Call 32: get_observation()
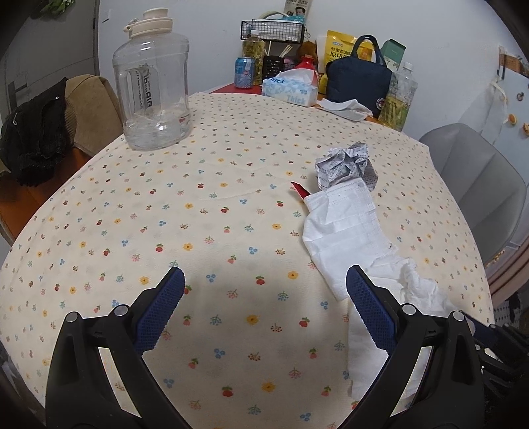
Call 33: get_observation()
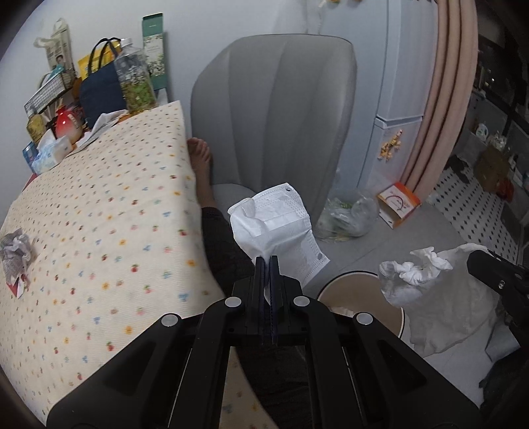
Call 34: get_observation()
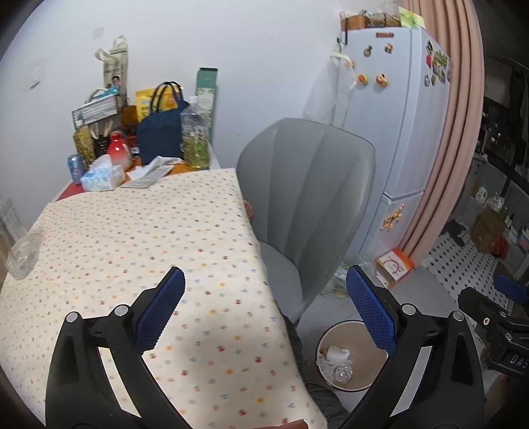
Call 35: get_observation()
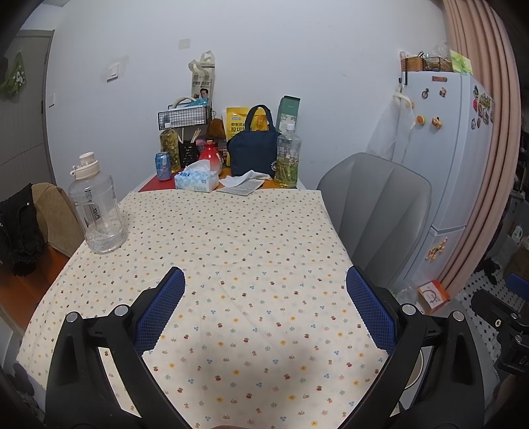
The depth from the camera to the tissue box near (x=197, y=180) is 64.6 cm.
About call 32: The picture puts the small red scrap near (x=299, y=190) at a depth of 20.4 cm.
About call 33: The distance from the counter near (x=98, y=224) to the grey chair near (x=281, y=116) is 41.4 cm.
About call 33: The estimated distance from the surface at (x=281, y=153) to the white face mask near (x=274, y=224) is 35.4 cm.
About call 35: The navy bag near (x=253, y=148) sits 75.5 cm from the camera.
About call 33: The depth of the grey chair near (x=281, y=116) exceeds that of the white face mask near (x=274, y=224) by 27.6 cm.
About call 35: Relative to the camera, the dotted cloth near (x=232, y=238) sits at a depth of 46.1 cm.
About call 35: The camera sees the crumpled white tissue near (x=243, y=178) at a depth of 75.6 cm.
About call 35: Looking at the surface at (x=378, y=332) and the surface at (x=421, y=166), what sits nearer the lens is the surface at (x=378, y=332).
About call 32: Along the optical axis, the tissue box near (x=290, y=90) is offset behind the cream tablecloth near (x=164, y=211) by 26.8 cm.
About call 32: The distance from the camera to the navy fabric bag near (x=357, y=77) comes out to 48.5 cm.
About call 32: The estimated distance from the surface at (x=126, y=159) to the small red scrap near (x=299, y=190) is 25.4 cm.
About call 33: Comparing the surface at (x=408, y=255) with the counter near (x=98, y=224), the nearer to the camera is the counter near (x=98, y=224).
